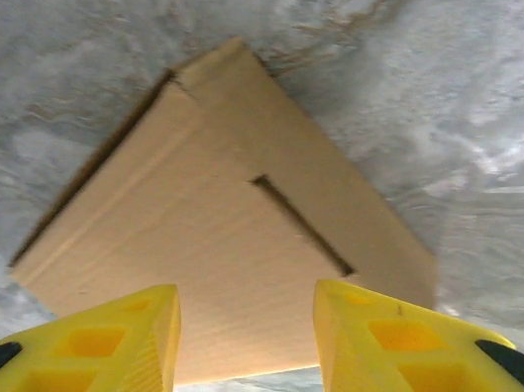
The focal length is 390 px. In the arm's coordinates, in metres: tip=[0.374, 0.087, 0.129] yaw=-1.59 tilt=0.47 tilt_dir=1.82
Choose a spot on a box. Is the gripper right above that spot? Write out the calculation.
Box: pixel (222, 244)
Where the gripper would land: (351, 112)
Gap right in the picture ≈ -0.042 m
Gap up in the picture ≈ -0.053 m
Picture right, in the arm's axes = (cos(yaw), sin(yaw)) = (cos(-1.59), sin(-1.59)) = (-0.019, -1.000)
Picture up, in the arm's axes = (-sin(yaw), cos(yaw)) = (1.000, -0.019)
Move = gap right × picture right + gap up × picture up = -0.042 × (-0.019, -1.000) + (-0.053) × (1.000, -0.019) = (-0.052, 0.043) m
Target = tip + move = (0.374, 0.087) + (-0.052, 0.043) = (0.322, 0.130) m
Length of the move = √((-0.052)² + 0.043²) = 0.067 m
Lined up (within 0.02 m)? 0.067 ≥ 0.02, so no
